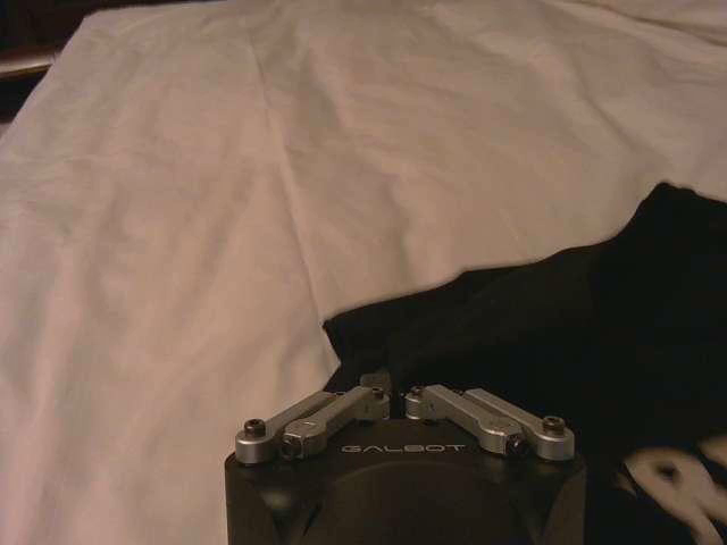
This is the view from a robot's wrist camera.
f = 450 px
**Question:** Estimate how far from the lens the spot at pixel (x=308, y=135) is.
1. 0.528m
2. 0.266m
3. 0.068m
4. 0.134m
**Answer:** 1.

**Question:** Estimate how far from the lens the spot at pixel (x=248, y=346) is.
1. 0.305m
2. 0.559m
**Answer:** 1.

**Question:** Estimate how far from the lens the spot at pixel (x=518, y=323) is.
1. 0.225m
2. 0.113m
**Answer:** 1.

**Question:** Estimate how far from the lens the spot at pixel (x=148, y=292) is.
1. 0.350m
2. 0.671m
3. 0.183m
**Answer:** 1.

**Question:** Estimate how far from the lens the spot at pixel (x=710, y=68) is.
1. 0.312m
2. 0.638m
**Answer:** 2.

